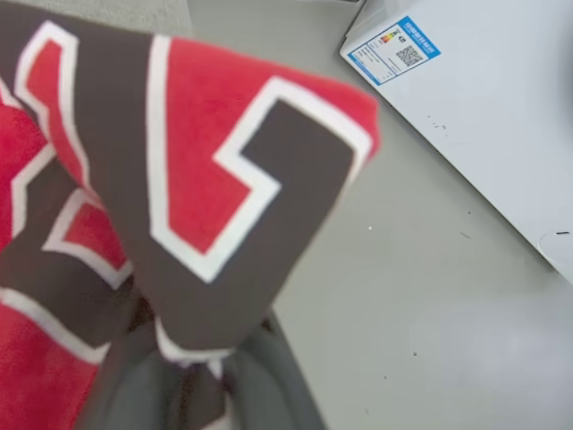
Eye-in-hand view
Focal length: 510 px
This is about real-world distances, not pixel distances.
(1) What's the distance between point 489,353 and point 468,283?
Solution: Roughly 116 millimetres.
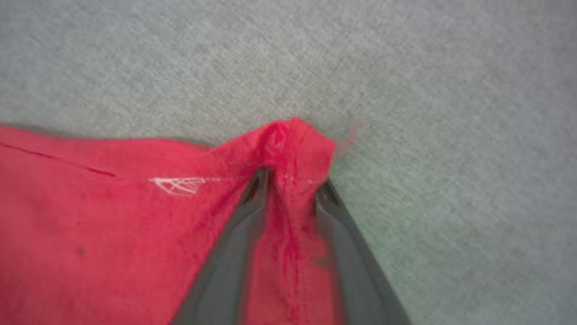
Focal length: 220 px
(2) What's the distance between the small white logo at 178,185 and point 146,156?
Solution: Roughly 17 millimetres.
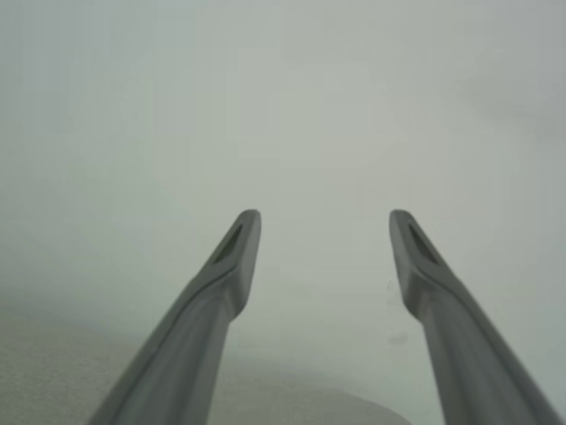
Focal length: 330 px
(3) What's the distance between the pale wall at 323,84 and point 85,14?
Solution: Roughly 349 millimetres.
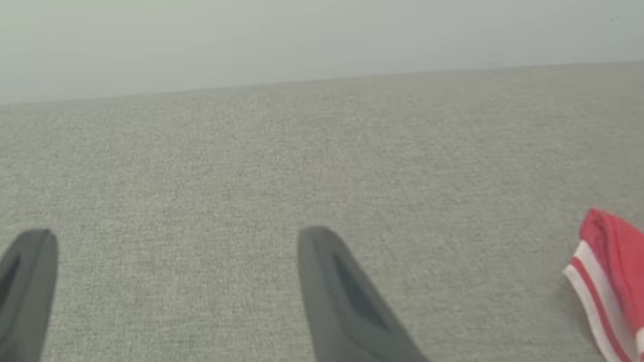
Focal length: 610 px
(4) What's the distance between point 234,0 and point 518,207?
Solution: Roughly 385 millimetres.
